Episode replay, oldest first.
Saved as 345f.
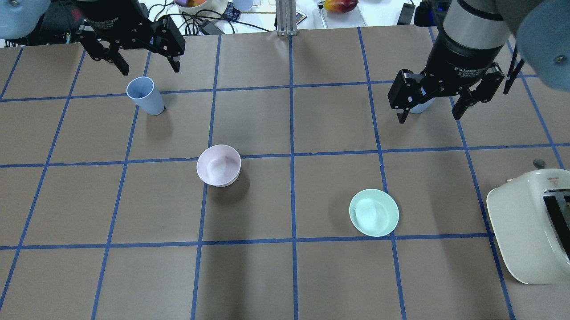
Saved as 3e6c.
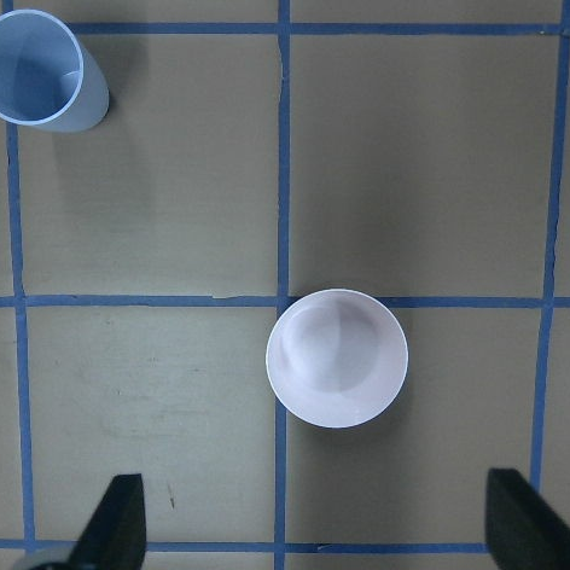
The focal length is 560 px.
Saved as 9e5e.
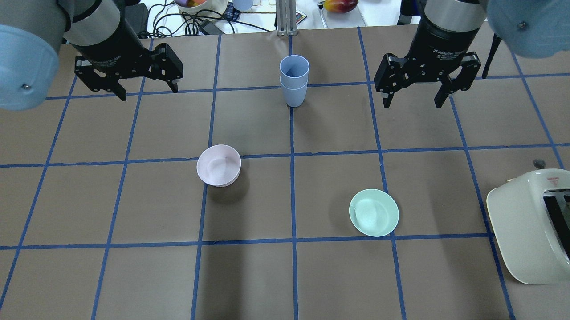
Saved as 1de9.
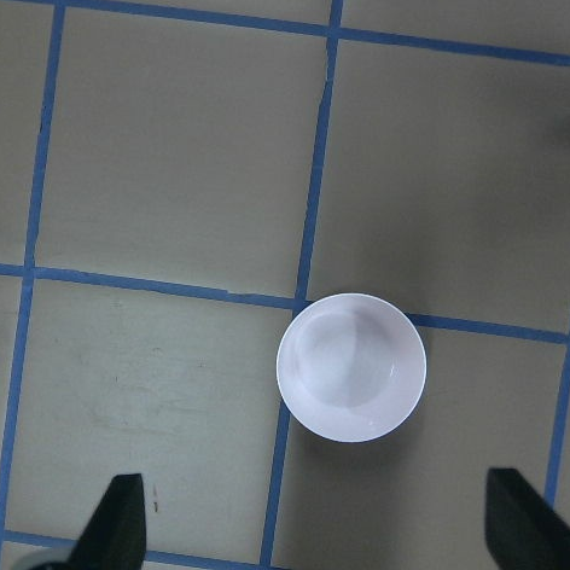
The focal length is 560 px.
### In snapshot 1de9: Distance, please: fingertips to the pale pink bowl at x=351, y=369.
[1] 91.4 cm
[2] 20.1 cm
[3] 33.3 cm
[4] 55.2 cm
[3] 33.3 cm

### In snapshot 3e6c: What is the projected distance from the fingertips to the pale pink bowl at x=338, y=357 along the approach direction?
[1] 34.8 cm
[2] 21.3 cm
[1] 34.8 cm

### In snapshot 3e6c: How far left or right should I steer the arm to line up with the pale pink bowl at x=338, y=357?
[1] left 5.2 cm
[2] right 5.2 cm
[2] right 5.2 cm

